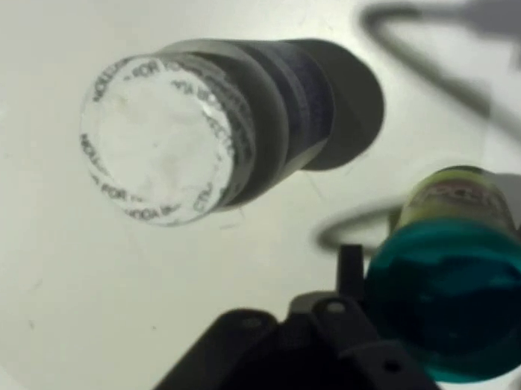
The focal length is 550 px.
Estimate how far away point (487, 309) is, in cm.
14.4
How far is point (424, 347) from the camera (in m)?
0.149
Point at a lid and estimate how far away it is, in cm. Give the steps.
Pixel: (166, 117)
Edge pixels: (81, 145), (254, 134)
Span in pixels = sqrt((254 - 81)^2 + (145 - 134)^2) = 173 px
Actual span ≈ 4.1 cm
Depth = focal length * actual span / span in pixels = 550 * 4.1 / 173 = 13.0 cm
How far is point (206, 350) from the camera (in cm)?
10.7
